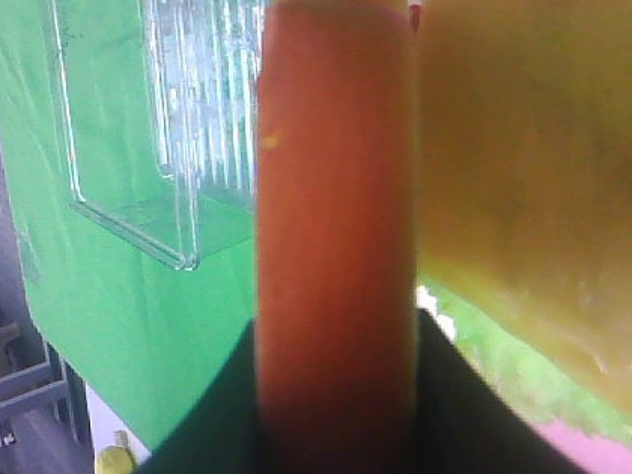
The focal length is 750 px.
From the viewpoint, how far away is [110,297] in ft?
1.697

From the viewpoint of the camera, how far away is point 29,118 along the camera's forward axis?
0.561 meters

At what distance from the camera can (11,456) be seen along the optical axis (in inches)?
157.99

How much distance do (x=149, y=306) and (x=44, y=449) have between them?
3.321m

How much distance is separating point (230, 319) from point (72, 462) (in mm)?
3042

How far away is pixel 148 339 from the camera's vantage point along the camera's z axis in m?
0.481

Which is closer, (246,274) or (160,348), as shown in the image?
(246,274)

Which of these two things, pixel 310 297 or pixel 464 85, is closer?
pixel 310 297

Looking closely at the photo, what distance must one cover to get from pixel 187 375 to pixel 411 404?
372 millimetres

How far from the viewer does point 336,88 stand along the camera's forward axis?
0.244 feet

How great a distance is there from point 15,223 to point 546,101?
60.0cm

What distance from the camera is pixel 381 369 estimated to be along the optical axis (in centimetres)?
7.8

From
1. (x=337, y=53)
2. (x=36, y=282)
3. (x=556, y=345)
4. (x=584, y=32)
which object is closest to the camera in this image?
(x=337, y=53)

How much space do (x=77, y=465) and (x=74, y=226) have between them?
2851 mm

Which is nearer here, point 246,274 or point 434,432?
point 434,432

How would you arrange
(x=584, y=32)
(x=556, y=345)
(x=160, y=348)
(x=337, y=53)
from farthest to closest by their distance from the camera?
(x=160, y=348), (x=556, y=345), (x=584, y=32), (x=337, y=53)

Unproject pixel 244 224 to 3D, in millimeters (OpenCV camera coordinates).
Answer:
(-29, -5, 302)

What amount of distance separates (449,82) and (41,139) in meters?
0.463

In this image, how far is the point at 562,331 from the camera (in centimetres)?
15.5

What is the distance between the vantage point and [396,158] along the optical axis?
7.6 cm

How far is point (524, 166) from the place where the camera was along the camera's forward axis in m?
0.148

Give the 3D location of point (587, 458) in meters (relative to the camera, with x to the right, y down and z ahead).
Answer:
(0.077, 0.062, 0.220)

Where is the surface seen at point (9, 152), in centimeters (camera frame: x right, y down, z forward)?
(-25.3, -7.0, 62.4)
